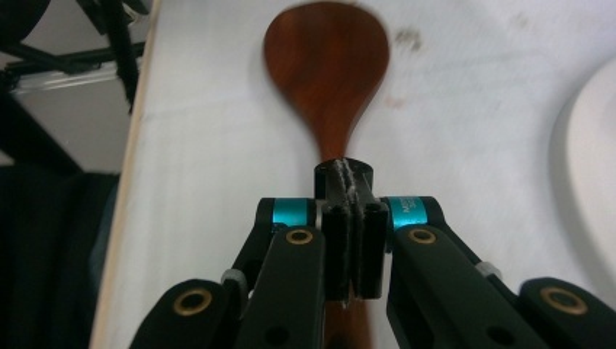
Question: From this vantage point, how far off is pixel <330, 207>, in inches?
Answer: ~3.0 inches

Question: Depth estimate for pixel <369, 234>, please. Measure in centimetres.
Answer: ~7.3 centimetres

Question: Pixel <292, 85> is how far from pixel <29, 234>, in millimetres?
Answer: ~202 millimetres

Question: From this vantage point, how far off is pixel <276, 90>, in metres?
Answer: ~0.188 metres

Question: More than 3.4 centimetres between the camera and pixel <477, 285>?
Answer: Yes

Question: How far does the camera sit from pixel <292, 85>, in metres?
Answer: ~0.180 metres

